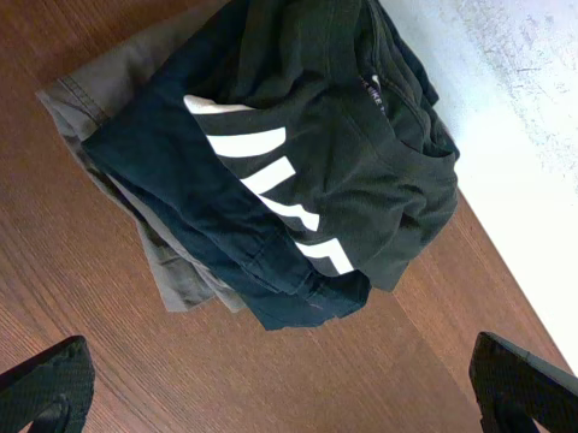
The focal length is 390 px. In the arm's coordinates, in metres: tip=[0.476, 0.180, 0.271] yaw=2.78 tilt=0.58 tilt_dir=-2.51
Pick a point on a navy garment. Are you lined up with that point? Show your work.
Navy garment: pixel (148, 148)
Spot straight below the gripper: (183, 262)
Offset right in the picture ≈ -0.031 m
Offset up in the picture ≈ 0.087 m
Picture right, in the arm's axes = (cos(yaw), sin(yaw)) = (cos(2.78), sin(2.78)) = (-0.935, 0.354)
Picture up, in the arm's axes = (-sin(yaw), cos(yaw)) = (-0.354, -0.935)
Move = offset right * picture right + offset up * picture up = -0.031 * (-0.935, 0.354) + 0.087 * (-0.354, -0.935) = (-0.002, -0.092) m
New position = tip + move = (0.476, 0.180) + (-0.002, -0.092) = (0.474, 0.088) m
Length of the move = sqrt((-0.002)^2 + (-0.092)^2) = 0.092 m
Lined up (within 0.02 m)? 0.092 >= 0.02, so no
